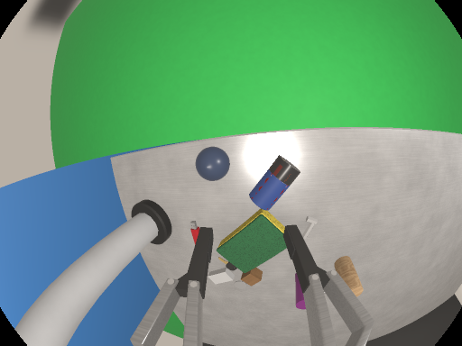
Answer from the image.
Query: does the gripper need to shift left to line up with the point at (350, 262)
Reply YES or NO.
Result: NO
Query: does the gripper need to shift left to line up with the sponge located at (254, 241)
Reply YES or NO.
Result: NO
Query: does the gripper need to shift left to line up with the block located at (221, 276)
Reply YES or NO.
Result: YES
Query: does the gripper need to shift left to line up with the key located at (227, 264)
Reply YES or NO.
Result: YES
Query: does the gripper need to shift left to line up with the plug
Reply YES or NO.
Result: YES
